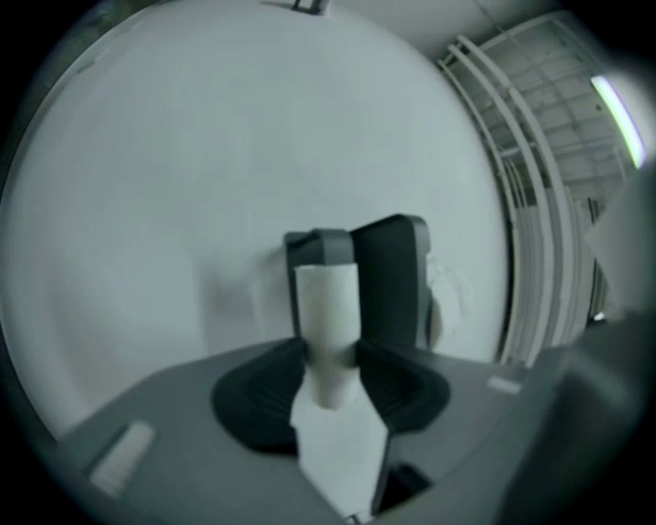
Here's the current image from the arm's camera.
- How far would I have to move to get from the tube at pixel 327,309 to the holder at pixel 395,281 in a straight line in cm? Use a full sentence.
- The holder at pixel 395,281 lies at a distance from the tube at pixel 327,309 of about 7.1 cm.
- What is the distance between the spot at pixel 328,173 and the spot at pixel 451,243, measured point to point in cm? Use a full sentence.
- Measured point to point, the spot at pixel 328,173 and the spot at pixel 451,243 are 31.0 cm apart.
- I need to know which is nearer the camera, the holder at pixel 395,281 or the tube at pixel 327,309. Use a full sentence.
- Weighing the holder at pixel 395,281 against the tube at pixel 327,309 for camera distance, the nearer is the tube.
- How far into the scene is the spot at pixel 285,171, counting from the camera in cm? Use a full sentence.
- Seen from the camera, the spot at pixel 285,171 lies at a depth of 15.9 cm.
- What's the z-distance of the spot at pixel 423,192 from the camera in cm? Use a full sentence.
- The depth of the spot at pixel 423,192 is 26.1 cm.
